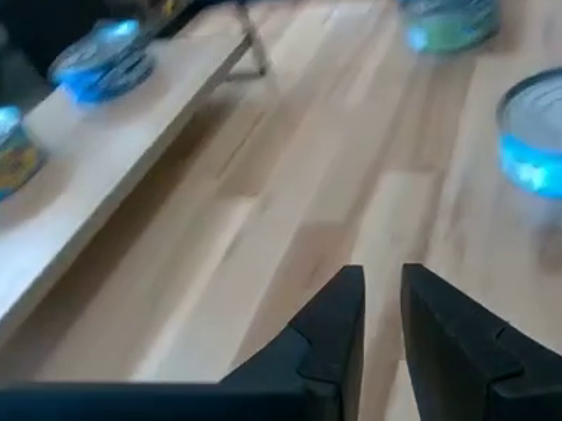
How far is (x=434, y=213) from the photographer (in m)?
0.275

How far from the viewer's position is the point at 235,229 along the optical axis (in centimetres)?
33.0

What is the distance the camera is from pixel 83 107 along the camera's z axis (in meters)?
0.456

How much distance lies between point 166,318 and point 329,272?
0.332 ft

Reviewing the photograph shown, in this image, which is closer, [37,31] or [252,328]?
[252,328]

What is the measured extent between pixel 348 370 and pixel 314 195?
0.873ft

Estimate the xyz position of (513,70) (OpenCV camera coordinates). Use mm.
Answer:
(178, -108, 345)

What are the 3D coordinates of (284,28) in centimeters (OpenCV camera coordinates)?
(0.5, -20.9, 55.3)

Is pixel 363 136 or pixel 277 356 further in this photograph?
pixel 363 136

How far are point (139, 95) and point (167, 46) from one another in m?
0.091

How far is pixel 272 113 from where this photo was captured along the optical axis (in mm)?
425

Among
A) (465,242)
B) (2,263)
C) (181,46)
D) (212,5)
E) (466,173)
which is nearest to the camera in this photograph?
(465,242)

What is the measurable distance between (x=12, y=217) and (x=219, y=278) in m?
0.158

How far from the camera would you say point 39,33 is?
317.7 centimetres

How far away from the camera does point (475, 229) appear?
0.837ft

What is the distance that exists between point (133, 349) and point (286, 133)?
0.198m

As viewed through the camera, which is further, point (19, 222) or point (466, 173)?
point (19, 222)

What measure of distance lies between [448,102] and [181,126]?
20.7 centimetres

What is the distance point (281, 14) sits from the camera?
1.938ft

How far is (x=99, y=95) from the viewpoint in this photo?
0.444 metres

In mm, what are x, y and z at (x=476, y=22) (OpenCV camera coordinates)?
(162, -155, 375)

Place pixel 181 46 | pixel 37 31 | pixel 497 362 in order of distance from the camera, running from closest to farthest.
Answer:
pixel 497 362 → pixel 181 46 → pixel 37 31

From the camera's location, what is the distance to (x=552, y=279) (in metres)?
0.217
